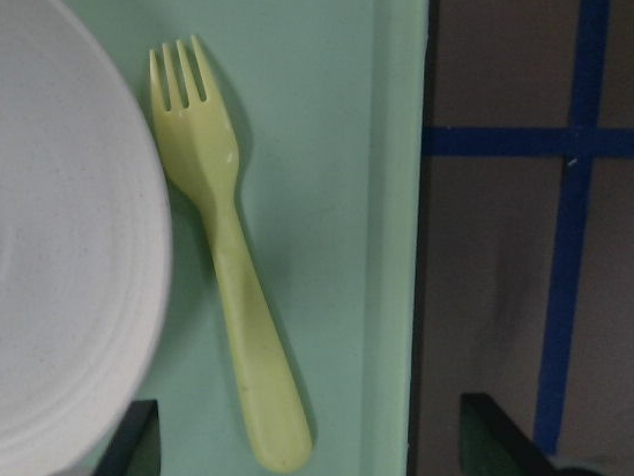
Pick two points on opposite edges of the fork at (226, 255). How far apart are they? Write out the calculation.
True size ~ 15.6 cm
Edge pixels: (171, 50), (286, 472)
Apparent size = sqrt((286 - 171)**2 + (472 - 50)**2) = 437 px
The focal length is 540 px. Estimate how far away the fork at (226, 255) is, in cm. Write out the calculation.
Distance = focal length * true size / apparent size = 540 * 15.6 / 437 = 19.3 cm
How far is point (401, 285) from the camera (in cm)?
18.7
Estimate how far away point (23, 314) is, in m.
0.195
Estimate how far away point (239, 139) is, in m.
0.184
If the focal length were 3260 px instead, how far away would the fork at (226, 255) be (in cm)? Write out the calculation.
Distance = focal length * true size / apparent size = 3260 * 15.6 / 437 = 116.4 cm
